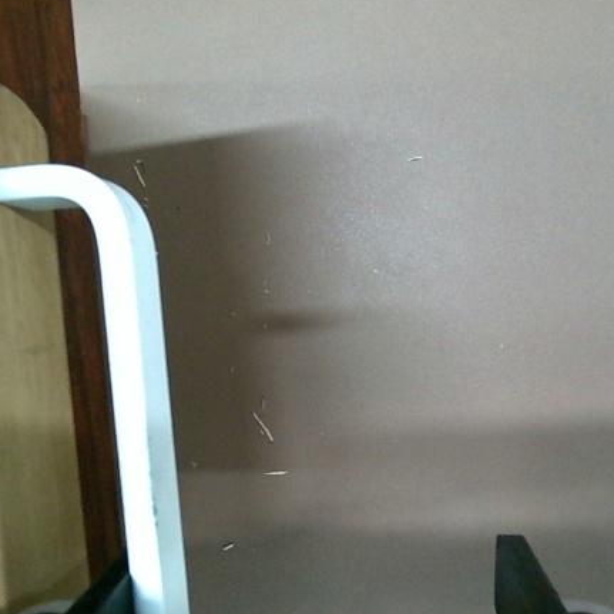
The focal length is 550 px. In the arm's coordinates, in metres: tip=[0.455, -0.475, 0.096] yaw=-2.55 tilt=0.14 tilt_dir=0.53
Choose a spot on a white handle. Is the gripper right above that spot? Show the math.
White handle: pixel (40, 188)
Going straight down, the gripper lands at: (379, 448)
Offset right in the picture ≈ -0.059 m
Offset up in the picture ≈ 0.100 m
Picture right, in the arm's axes = (cos(yaw), sin(yaw)) = (cos(-2.55), sin(-2.55)) = (-0.830, -0.558)
Picture up, in the arm's axes = (-sin(yaw), cos(yaw)) = (0.558, -0.830)
Move = offset right · picture right + offset up · picture up = -0.059 · (-0.830, -0.558) + 0.100 · (0.558, -0.830) = (0.105, -0.050) m
Goal = tip + move = (0.455, -0.475) + (0.105, -0.050) = (0.560, -0.525) m
Distance to move = √(0.105² + (-0.050)²) = 0.116 m
Lined up (within 0.02 m)? 0.116 ≥ 0.02, so no
